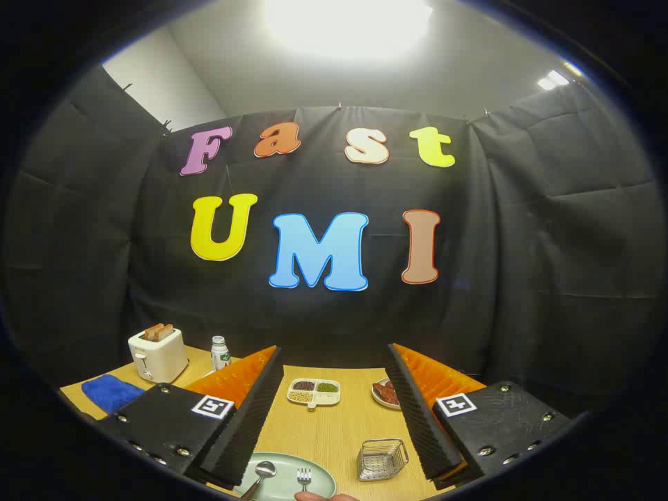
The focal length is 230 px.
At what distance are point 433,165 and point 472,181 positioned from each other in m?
0.172

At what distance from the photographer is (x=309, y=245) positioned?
78.7 centimetres

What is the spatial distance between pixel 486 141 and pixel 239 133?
1127 mm

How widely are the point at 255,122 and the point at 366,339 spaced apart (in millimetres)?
1159

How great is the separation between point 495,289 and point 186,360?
1167mm

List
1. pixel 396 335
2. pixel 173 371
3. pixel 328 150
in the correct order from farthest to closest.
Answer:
1. pixel 328 150
2. pixel 396 335
3. pixel 173 371

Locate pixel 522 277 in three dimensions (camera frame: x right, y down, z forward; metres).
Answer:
(0.673, 0.104, 0.607)

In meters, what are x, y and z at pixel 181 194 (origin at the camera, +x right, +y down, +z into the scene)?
(-0.699, -0.302, 0.850)

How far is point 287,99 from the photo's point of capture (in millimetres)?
1363

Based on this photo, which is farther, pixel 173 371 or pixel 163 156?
pixel 163 156

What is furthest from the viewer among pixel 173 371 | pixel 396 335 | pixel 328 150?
pixel 328 150

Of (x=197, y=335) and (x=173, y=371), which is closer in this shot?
(x=173, y=371)

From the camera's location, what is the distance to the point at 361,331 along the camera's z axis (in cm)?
74.7

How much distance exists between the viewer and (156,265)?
0.823 m

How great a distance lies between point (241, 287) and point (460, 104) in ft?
5.898

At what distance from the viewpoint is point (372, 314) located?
75.1cm

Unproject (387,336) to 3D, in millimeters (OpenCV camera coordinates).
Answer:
(191, 348, 740)

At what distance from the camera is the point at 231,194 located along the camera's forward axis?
0.831 m

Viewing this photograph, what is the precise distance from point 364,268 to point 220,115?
1915 millimetres

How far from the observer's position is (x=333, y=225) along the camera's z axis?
79.0 cm

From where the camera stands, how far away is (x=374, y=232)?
781mm

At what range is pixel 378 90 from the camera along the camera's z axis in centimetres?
119.1
